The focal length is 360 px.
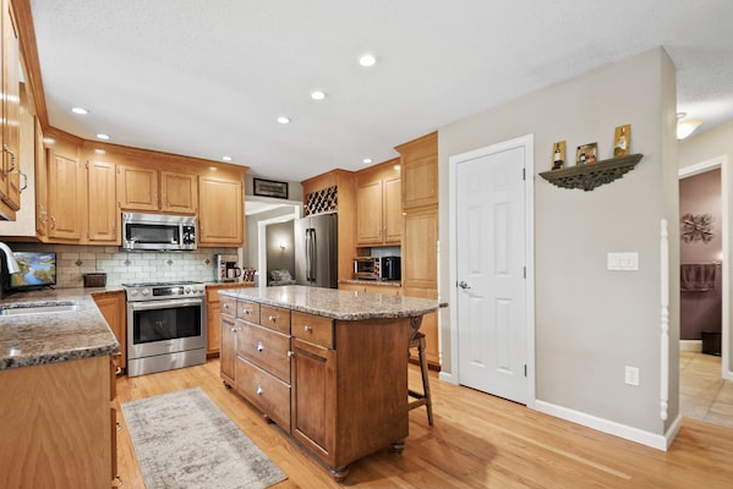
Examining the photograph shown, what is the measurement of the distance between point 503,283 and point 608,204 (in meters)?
0.95

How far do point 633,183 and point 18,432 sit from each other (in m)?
3.20

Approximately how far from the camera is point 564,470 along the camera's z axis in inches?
79.2

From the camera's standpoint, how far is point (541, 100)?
2810 mm

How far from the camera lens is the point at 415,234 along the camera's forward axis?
392 cm

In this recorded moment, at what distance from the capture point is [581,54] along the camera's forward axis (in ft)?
7.68

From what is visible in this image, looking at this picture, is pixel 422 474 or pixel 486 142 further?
pixel 486 142

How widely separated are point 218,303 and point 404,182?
8.57ft

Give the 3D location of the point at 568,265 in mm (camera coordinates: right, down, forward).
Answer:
(1476, 158, 2659)

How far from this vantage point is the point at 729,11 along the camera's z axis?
6.41 feet

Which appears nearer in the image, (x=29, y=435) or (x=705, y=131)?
(x=29, y=435)

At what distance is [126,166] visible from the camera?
4.00m

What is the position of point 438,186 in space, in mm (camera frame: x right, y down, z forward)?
(720, -580, 3618)

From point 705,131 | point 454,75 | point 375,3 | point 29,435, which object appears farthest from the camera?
point 705,131

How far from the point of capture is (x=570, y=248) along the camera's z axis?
2.65m

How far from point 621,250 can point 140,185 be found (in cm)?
466

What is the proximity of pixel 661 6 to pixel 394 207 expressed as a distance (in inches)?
119

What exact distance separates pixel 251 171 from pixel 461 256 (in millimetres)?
3312

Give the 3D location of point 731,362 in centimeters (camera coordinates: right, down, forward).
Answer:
(351, 114, 352)

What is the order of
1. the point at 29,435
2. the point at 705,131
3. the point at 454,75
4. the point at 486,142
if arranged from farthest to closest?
the point at 705,131 > the point at 486,142 > the point at 454,75 > the point at 29,435

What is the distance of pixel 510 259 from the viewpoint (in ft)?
9.81

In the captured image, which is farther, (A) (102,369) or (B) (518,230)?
(B) (518,230)

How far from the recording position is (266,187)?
543 centimetres
